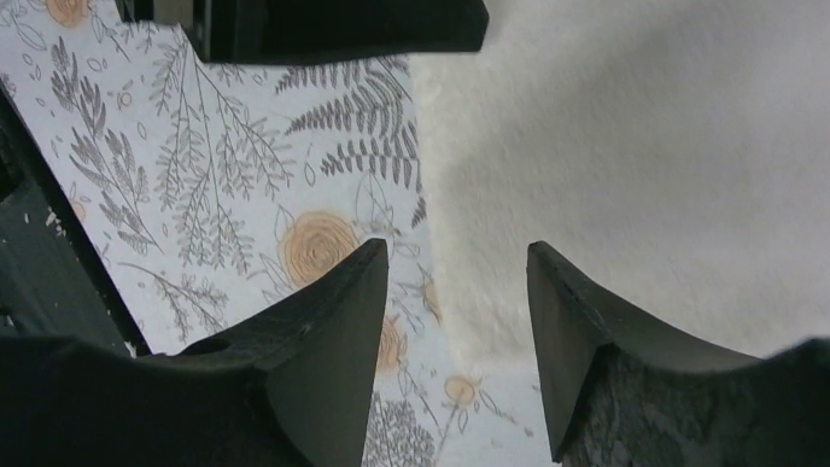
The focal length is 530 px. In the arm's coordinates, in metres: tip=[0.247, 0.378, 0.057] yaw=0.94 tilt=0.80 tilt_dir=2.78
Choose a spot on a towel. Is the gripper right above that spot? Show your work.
Towel: at (696, 122)
Going straight down, the gripper lands at: (491, 220)
Gap right in the image ≈ 0.069 m
Gap up in the image ≈ 0.037 m
Image right, in the arm's axes = (cos(yaw), sin(yaw)) = (cos(0.94), sin(0.94)) = (0.590, 0.808)
Image up, in the arm's axes = (-sin(yaw), cos(yaw)) = (-0.808, 0.590)
Move = gap right × image right + gap up × image up = 0.069 × (0.590, 0.808) + 0.037 × (-0.808, 0.590) = (0.011, 0.078) m
New position = tip + move = (0.247, 0.378) + (0.011, 0.078) = (0.258, 0.456) m
Length of the move = √(0.011² + 0.078²) = 0.079 m
Lined up (within 0.02 m)? 0.079 ≥ 0.02, so no
